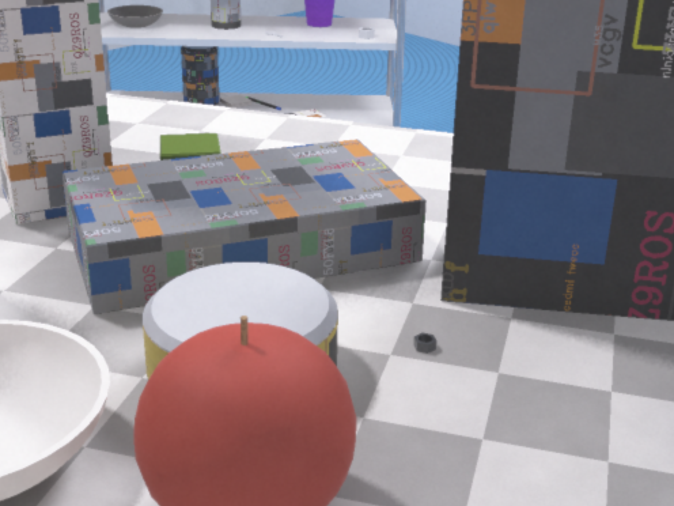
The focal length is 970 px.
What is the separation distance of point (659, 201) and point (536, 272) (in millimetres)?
69

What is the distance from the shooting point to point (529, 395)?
16.93 inches

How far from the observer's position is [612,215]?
468 mm

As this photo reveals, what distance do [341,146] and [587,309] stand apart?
0.611ft

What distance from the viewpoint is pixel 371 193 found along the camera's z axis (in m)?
0.530

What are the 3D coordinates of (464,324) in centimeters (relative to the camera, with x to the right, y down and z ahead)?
(6.3, 3.5, 48.3)

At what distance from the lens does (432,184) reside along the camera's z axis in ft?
2.108

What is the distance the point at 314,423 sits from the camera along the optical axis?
0.318m

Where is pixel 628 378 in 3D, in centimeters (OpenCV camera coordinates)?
(13.3, 5.8, 44.3)

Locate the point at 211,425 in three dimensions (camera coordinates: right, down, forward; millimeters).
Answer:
(-40, 54, 310)

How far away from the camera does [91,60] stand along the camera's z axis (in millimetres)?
552

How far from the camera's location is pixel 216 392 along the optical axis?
1.032 feet

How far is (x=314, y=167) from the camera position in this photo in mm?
562

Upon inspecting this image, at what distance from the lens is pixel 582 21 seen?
429 millimetres
